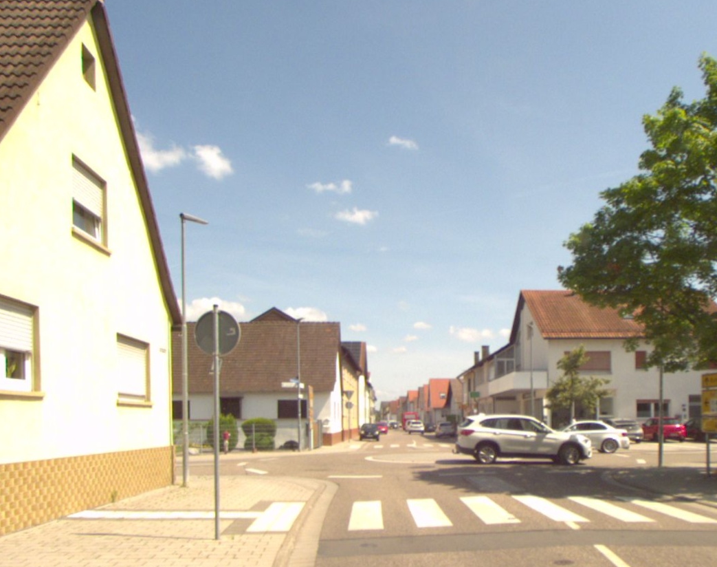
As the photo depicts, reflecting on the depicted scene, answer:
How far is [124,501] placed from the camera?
1180 centimetres

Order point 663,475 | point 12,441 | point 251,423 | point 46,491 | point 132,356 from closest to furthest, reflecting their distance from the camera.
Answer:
1. point 12,441
2. point 46,491
3. point 132,356
4. point 663,475
5. point 251,423

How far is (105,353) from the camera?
11794 millimetres

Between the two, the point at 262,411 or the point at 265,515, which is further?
the point at 262,411

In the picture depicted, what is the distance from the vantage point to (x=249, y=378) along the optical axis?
3938 centimetres

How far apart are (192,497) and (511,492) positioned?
6.76 meters

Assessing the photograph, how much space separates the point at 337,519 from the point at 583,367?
32562 millimetres

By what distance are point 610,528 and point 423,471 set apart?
9826 mm

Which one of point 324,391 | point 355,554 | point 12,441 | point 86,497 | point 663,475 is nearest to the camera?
point 355,554

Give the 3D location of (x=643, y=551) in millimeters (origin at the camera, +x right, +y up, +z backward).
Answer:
(3482, -3199, -6817)

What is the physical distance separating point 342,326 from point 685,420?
23.3m

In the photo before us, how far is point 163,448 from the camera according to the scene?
46.6 feet

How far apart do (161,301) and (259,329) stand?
2790cm

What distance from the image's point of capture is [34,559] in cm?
739

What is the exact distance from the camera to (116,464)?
1166 cm

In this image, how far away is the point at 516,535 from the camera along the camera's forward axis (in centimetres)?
804

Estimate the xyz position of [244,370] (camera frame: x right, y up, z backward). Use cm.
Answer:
(-703, -565, -4001)

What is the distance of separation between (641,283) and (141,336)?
10.5 m

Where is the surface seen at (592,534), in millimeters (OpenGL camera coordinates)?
(3272, -3436, -7935)

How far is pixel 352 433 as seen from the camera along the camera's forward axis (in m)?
55.3

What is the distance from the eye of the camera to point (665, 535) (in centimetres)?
785

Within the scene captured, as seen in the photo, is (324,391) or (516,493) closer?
(516,493)

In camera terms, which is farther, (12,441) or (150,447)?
(150,447)
